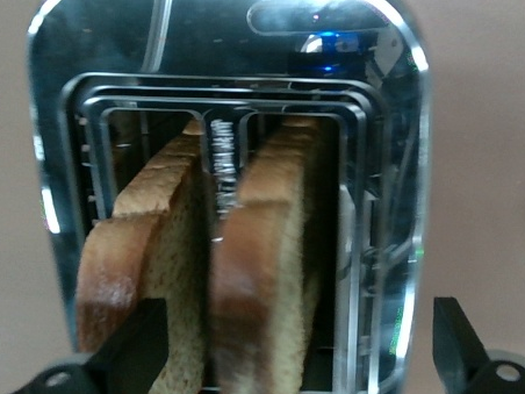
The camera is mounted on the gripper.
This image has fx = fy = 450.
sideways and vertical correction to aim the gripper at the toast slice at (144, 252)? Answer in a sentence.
Slide 5.1 centimetres to the left and 2.5 centimetres up.
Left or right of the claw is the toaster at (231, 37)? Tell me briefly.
Looks like left.
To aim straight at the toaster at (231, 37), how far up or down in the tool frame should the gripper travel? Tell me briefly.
9.6 centimetres up in the tool frame.
